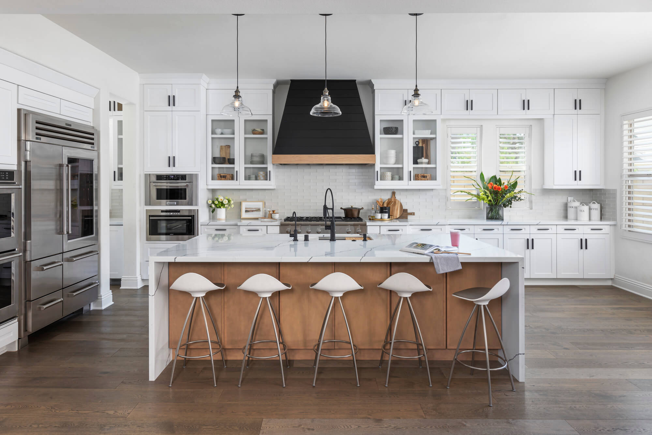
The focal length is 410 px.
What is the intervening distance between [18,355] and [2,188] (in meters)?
1.40

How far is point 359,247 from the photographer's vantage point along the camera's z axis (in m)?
3.34

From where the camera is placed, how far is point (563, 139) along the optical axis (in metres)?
6.00

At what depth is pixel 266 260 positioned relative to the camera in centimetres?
297

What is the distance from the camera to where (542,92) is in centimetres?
596

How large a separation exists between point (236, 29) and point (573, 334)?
4.42 m

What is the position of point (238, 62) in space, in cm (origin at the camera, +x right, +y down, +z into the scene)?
(-109, -193, 512)

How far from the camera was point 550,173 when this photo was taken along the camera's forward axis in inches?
239

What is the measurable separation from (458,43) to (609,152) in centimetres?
315

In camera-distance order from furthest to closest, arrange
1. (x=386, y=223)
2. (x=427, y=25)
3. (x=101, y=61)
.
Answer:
(x=386, y=223), (x=101, y=61), (x=427, y=25)

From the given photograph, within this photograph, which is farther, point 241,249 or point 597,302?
point 597,302

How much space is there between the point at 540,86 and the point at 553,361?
4243 mm

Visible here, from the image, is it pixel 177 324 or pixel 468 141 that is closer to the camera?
pixel 177 324

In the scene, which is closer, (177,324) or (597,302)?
(177,324)

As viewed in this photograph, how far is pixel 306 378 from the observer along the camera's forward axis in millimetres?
3029

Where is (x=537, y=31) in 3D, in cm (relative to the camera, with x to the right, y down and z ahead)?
(213, -188, 415)

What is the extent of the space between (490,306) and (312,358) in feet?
4.82

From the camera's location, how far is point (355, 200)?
6.39 m

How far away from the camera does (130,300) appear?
16.8 ft

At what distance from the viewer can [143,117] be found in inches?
224

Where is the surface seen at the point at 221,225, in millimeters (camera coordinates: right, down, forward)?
(-1460, 109, 5742)

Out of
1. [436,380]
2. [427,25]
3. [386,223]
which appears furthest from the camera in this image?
[386,223]

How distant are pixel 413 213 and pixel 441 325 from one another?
324 cm
